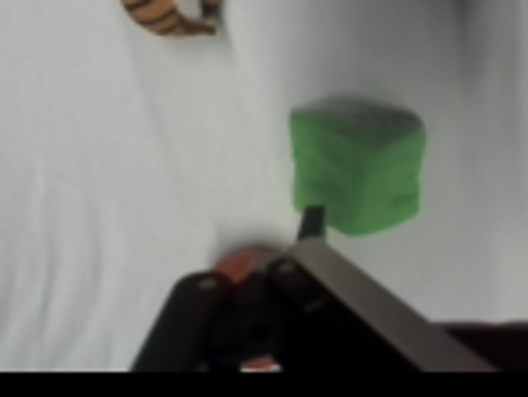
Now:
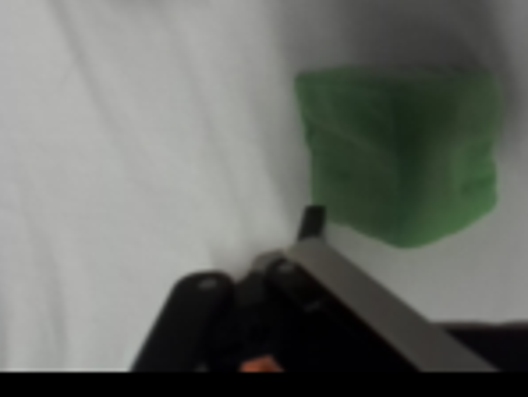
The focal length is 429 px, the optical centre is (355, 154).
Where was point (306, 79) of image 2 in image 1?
[296, 119]
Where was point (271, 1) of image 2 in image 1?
[277, 64]
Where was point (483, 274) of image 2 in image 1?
[407, 261]
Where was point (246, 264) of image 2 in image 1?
[240, 239]
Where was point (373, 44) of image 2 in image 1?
[343, 99]
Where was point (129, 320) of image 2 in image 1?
[149, 273]
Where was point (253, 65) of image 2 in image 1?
[260, 104]
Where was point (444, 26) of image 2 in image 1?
[391, 93]
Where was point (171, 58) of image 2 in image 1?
[204, 94]
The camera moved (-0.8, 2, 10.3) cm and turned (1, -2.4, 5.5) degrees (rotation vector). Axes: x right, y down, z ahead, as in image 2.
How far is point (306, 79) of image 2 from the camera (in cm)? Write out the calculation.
Same point in image 1: (296, 119)
Lens distortion: small
Without the rotation = (296, 119) rotated by (-1, 2.4, -5.5) degrees = (312, 132)
Disparity in y = 132 - 79 = 53 px
Pixels from centre = 132 - 154 = -22 px
Depth = (focal length · move down - pixels from centre · move ahead) / disparity = (429 · 2 - (-22) · 10.3) / 53 = (858 - (-226.6)) / 53 = 1084.6 / 53 = 20.5 cm
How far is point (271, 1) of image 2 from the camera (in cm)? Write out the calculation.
Same point in image 1: (277, 64)
Lens distortion: small
Without the rotation = (277, 64) rotated by (-1, 2.4, -5.5) degrees = (288, 79)
Disparity in y = 79 - 1 = 78 px
Pixels from centre = 79 - 154 = -75 px
Depth = (focal length · move down - pixels from centre · move ahead) / disparity = (429 · 2 - (-75) · 10.3) / 78 = (858 - (-772.5)) / 78 = 1630.5 / 78 = 20.9 cm
